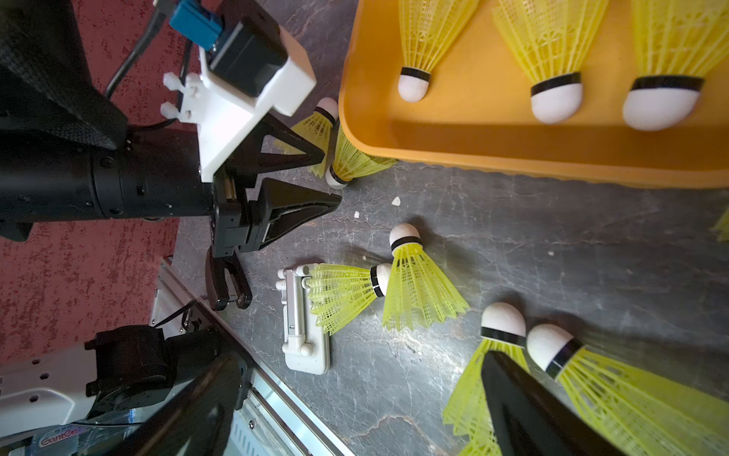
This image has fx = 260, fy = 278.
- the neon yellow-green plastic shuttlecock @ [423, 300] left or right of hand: Right.
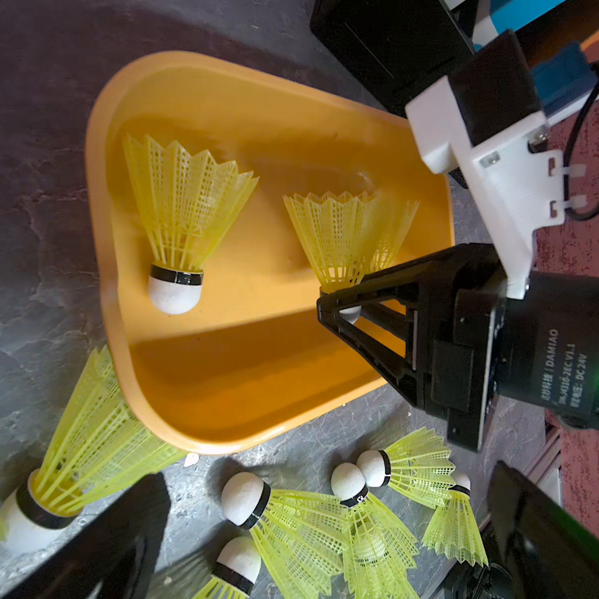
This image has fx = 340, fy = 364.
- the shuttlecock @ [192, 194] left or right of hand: Left.
